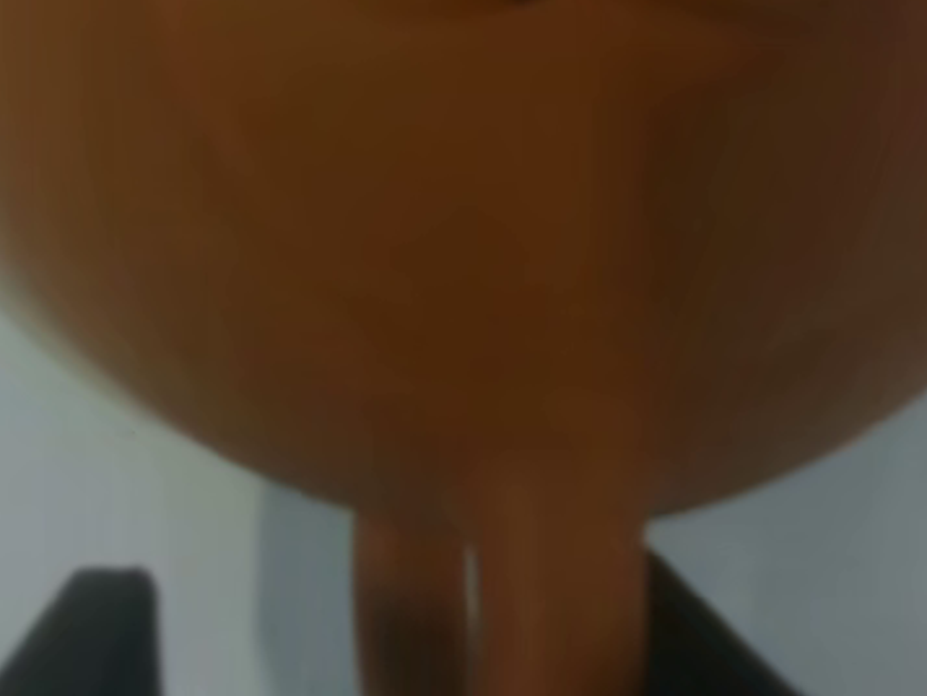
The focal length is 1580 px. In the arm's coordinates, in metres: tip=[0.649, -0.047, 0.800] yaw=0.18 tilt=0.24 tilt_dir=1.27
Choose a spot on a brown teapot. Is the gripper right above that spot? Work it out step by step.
Brown teapot: at (377, 40)
Spot straight below the gripper: (338, 620)
Error right in the picture ≈ -0.004 m
Error up in the picture ≈ 0.045 m
Picture right, in the arm's axes = (cos(yaw), sin(yaw)) = (cos(0.18), sin(0.18)) = (0.984, 0.179)
Picture up, in the arm's axes = (-sin(yaw), cos(yaw)) = (-0.179, 0.984)
Move = error right × picture right + error up × picture up = -0.004 × (0.984, 0.179) + 0.045 × (-0.179, 0.984) = (-0.012, 0.044) m
New position = tip + move = (0.649, -0.047) + (-0.012, 0.044) = (0.637, -0.003) m
Length of the move = √((-0.012)² + 0.044²) = 0.046 m
Lined up (within 0.02 m)? 0.046 ≥ 0.02, so no
